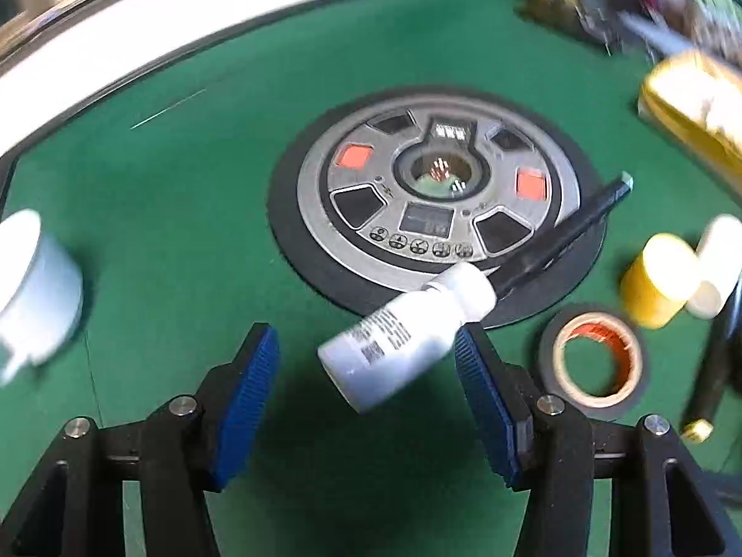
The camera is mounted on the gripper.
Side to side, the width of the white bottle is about 32 millimeters.
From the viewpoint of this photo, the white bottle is 144 millimeters away.
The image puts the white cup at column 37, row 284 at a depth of 152 millimeters.
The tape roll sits 156 millimeters from the camera.
